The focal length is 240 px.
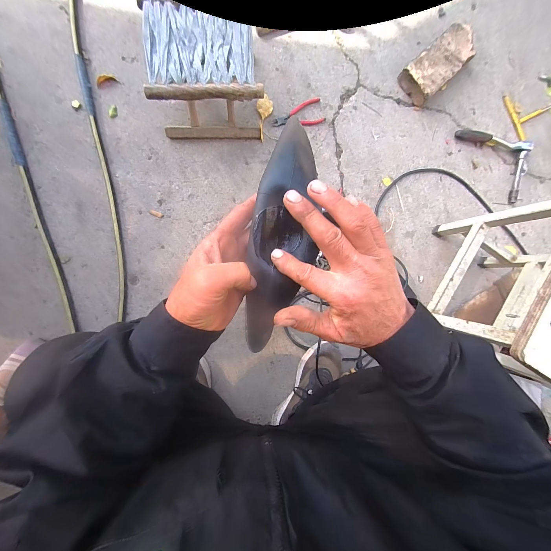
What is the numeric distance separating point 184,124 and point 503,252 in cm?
90.0

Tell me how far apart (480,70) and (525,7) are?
20.8cm

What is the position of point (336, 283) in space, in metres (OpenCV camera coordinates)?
(0.050, 0.007, 0.200)

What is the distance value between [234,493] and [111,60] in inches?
35.77

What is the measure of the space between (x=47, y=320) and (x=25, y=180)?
335 millimetres

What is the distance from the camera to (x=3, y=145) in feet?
1.867

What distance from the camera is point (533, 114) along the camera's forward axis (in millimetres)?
701

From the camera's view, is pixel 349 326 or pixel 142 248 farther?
pixel 142 248

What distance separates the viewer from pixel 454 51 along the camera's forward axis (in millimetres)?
645

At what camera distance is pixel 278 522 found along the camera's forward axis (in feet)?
0.578

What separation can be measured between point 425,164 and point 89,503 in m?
0.915

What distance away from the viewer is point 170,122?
24.45 inches

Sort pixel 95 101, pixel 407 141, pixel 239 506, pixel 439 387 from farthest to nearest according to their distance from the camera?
pixel 407 141 > pixel 95 101 > pixel 439 387 > pixel 239 506

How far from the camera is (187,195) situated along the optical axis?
63.3cm

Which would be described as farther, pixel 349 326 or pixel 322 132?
pixel 322 132

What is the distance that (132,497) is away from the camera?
0.213m

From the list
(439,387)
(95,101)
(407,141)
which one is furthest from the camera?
(407,141)

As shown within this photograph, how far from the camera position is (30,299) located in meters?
0.578

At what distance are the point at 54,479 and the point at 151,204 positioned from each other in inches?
22.09

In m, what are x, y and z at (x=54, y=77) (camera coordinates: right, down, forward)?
(-0.540, -0.483, 0.591)

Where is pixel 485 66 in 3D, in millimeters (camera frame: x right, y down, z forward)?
(614, -612, 708)

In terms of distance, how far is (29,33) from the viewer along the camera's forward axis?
1.915 ft
